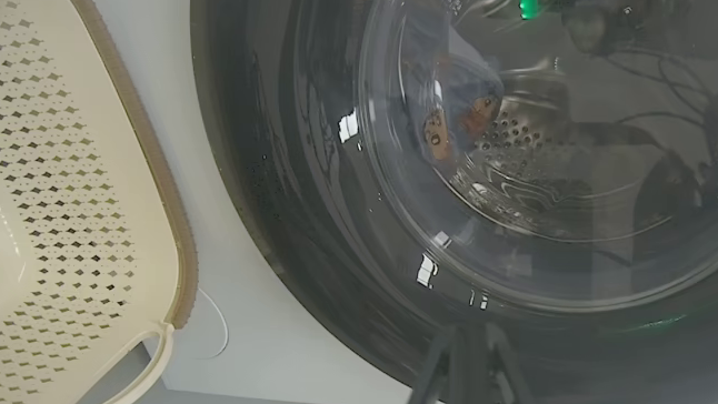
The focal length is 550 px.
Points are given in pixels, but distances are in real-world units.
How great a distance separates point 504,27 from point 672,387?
27.3 cm

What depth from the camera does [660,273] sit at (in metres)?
0.334

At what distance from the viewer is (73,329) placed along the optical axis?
46.5 centimetres

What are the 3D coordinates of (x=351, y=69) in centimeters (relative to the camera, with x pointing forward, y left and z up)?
(35.8, 0.3, 8.3)

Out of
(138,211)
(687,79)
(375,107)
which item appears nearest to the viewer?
(687,79)

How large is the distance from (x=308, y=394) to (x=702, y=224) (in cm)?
39.3

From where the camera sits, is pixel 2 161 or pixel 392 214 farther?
pixel 2 161

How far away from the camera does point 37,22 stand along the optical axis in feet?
1.357

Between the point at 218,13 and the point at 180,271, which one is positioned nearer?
the point at 218,13

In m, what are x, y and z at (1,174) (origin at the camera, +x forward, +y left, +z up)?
(0.488, 0.277, 0.020)

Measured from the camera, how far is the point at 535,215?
372 millimetres

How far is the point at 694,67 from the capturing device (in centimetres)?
29.4

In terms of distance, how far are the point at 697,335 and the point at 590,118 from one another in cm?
16.8

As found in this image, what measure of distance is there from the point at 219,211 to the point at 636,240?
326 millimetres

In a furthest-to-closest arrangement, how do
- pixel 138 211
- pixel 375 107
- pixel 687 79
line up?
pixel 138 211
pixel 375 107
pixel 687 79

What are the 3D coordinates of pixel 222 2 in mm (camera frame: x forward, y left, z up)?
(343, 76, 115)

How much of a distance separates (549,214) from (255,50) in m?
0.219

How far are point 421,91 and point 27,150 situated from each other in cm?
31.4

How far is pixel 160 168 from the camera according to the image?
0.462 meters

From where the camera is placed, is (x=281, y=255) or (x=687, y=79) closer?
(x=687, y=79)

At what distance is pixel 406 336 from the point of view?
39.5cm

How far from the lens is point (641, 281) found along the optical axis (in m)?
0.341

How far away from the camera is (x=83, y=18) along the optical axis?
16.03 inches
